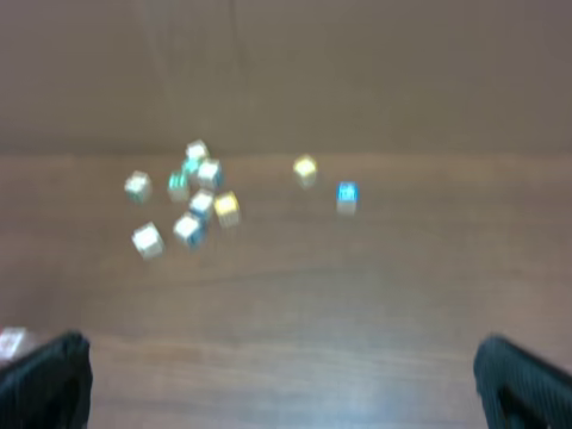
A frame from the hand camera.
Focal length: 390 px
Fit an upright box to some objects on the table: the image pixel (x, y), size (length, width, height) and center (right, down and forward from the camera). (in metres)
- small white cube: [147, 240]; [0.037, 0.035, 0.032]; [-0.207, 0.043, 0.587] m
- small white cube: [188, 230]; [0.037, 0.036, 0.031]; [-0.146, 0.028, 0.592] m
- small yellow cube: [227, 207]; [0.034, 0.033, 0.034]; [-0.091, -0.006, 0.614] m
- small blue cube: [347, 192]; [0.037, 0.028, 0.027]; [0.097, -0.026, 0.610] m
- small white cube: [201, 204]; [0.038, 0.033, 0.034]; [-0.132, -0.010, 0.623] m
- small yellow cube: [305, 167]; [0.069, 0.035, 0.032]; [0.033, -0.086, 0.669] m

